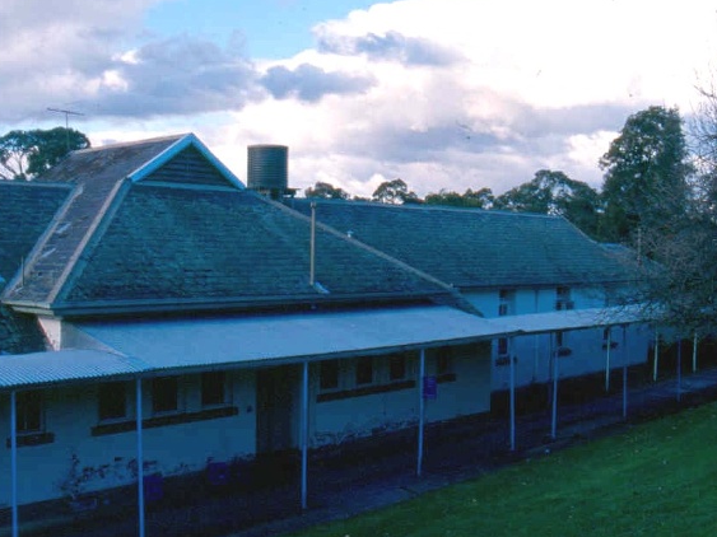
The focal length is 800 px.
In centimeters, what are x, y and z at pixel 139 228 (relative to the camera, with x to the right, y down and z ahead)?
(-467, -85, 1693)

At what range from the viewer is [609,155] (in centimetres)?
5174

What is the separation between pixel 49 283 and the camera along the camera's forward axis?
1436 cm

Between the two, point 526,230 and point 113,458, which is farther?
point 526,230

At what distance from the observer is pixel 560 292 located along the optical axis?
28.4 m

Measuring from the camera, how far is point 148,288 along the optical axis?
15.0 meters

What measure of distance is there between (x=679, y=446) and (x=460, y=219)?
14544mm

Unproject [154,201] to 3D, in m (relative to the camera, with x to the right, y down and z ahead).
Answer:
(-4.68, -1.53, 18.28)

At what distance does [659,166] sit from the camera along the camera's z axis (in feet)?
130

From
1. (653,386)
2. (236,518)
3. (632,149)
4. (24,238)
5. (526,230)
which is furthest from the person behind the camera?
(632,149)

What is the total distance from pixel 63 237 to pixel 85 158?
20.1ft

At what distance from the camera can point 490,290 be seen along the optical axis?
84.0 ft

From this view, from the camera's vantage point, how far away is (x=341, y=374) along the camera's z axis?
17857 mm

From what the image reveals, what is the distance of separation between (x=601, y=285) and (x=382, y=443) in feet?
48.2

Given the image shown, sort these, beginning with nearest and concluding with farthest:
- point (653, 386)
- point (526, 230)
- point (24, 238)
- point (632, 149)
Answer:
point (24, 238), point (653, 386), point (526, 230), point (632, 149)

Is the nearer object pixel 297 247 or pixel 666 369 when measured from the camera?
pixel 297 247

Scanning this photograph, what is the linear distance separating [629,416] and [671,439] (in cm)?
367

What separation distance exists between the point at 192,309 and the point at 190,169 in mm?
5495

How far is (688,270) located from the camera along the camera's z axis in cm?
1595

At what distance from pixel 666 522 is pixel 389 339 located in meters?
6.08

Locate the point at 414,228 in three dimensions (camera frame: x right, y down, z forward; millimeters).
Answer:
(1899, -1362, 27461)

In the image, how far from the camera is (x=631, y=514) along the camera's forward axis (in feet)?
39.2

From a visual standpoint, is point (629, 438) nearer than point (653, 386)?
Yes
